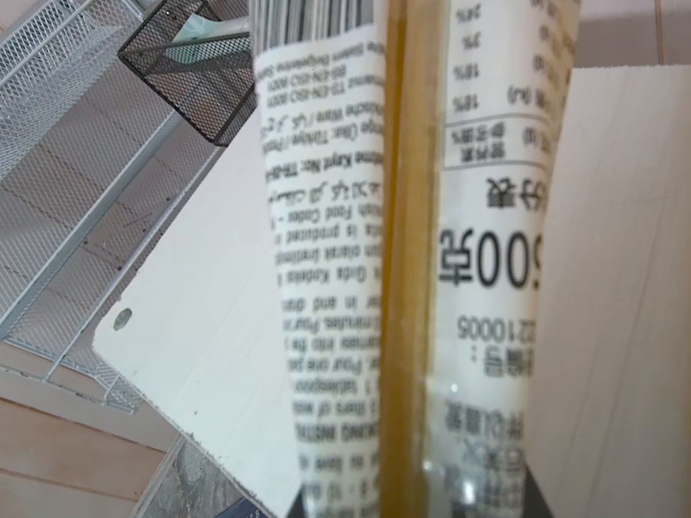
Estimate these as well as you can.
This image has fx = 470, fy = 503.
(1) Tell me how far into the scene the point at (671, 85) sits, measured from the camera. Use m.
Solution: 0.156 m or so.
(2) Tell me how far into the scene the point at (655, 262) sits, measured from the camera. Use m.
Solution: 0.134 m or so.
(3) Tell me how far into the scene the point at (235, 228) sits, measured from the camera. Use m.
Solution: 0.268 m or so.
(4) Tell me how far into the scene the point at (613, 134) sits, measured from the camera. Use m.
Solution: 0.162 m or so.
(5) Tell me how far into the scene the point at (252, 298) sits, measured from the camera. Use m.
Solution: 0.231 m or so.
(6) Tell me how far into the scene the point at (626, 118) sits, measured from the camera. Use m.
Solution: 0.161 m or so.
